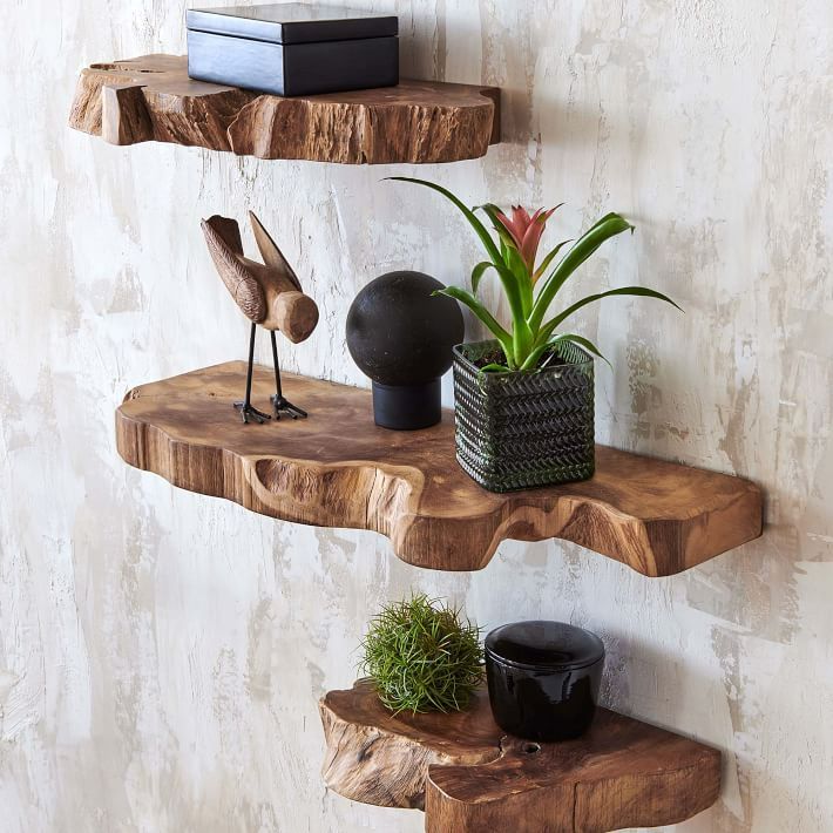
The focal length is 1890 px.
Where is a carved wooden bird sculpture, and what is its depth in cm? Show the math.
Position in the image: (261, 300)
Opposite edges: (235, 221), (293, 418)
Size in pixels = sqrt((293 - 235)^2 + (418 - 221)^2) = 205 px
Actual size: about 18.7 cm
Distance from the camera = focal length * actual size / size in pixels = 1890 * 18.7 / 205 = 172.4 cm
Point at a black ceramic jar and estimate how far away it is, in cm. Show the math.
Position in the image: (543, 678)
Opposite edges: (522, 622), (566, 739)
Size in pixels = sqrt((566 - 522)^2 + (739 - 622)^2) = 125 px
Actual size: about 11.1 cm
Distance from the camera = focal length * actual size / size in pixels = 1890 * 11.1 / 125 = 167.8 cm
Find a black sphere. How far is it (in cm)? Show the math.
Position in the image: (404, 329)
Opposite edges: (356, 361), (452, 298)
Size in pixels = sqrt((452 - 356)^2 + (361 - 298)^2) = 115 px
Actual size: about 10.4 cm
Distance from the camera = focal length * actual size / size in pixels = 1890 * 10.4 / 115 = 170.9 cm
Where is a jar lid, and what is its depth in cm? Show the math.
Position in the image: (544, 645)
Opposite edges: (486, 642), (603, 649)
Size in pixels = sqrt((603 - 486)^2 + (649 - 642)^2) = 117 px
Actual size: about 10.6 cm
Distance from the camera = focal length * actual size / size in pixels = 1890 * 10.6 / 117 = 171.2 cm
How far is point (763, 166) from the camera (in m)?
1.56
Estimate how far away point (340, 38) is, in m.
1.64
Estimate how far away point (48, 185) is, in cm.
218.4
